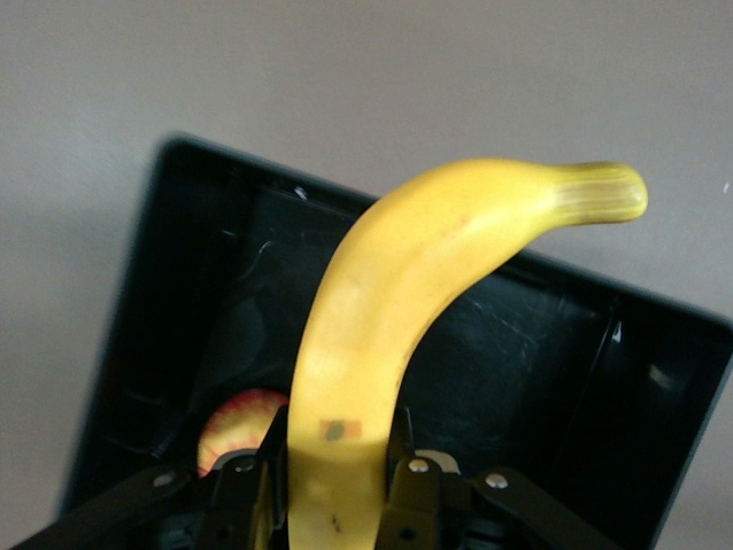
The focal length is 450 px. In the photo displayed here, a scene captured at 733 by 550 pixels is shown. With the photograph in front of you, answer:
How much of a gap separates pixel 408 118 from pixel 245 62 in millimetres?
119

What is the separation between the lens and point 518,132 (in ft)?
1.032

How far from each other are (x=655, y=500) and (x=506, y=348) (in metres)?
0.125

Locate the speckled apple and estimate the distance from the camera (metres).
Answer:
[238, 425], 0.271 metres

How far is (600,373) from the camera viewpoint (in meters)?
0.324

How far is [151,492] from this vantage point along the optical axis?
0.105m

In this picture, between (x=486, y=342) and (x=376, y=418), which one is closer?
(x=376, y=418)

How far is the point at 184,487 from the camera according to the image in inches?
4.29

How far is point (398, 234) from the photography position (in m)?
0.124

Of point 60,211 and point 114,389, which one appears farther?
point 60,211

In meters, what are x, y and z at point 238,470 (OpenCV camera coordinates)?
(-0.034, 0.051, 0.116)

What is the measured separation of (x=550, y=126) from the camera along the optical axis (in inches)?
12.39

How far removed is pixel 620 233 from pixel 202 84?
1.041 ft

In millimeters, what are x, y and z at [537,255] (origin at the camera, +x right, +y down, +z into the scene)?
(91, -10, 235)

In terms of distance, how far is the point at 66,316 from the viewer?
32.5cm

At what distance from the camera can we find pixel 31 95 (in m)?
0.308

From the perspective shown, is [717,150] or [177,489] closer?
[177,489]

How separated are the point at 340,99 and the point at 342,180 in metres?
0.056
